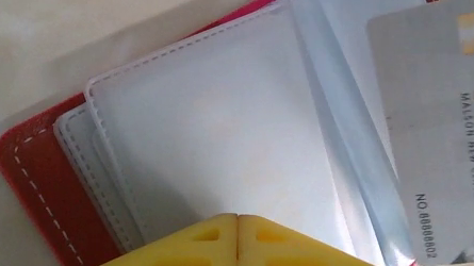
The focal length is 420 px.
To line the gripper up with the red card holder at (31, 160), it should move 40 mm left and 23 mm up.
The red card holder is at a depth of 80 mm.
